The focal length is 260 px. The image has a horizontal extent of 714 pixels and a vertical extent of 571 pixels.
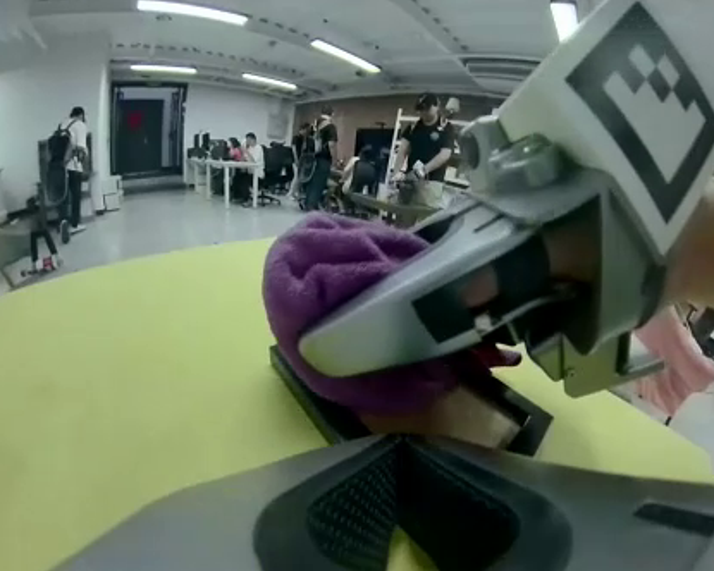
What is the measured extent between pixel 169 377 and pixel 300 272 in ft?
0.368

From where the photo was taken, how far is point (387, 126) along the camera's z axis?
4.483m

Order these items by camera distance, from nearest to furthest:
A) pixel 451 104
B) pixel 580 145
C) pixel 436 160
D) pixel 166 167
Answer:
pixel 580 145
pixel 436 160
pixel 451 104
pixel 166 167

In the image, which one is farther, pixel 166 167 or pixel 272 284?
pixel 166 167

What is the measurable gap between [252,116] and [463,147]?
7.157 metres

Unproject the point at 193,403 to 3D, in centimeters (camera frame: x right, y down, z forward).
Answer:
(-9.6, 6.5, 13.0)

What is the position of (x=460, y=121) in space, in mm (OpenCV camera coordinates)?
(1530, -2607, 3504)

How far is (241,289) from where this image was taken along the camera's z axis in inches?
9.83

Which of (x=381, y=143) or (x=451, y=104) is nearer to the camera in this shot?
(x=451, y=104)

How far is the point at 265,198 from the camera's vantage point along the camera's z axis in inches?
192.11

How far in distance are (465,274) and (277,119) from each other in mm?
7113

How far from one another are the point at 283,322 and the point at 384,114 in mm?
5500

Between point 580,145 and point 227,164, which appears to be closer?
point 580,145

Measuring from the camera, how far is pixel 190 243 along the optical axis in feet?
8.394

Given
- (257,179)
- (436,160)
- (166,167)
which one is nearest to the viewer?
(436,160)

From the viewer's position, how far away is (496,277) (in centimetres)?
9.1

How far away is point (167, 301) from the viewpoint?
0.212 meters

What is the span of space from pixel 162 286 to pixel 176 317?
6.6cm

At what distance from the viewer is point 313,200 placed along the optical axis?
14.677ft

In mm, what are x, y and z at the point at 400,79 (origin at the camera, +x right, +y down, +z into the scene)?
(700, -3931, 4217)

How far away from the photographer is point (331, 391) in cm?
13.1

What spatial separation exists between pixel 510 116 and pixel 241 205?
4.969m

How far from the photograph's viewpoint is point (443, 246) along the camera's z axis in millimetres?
106
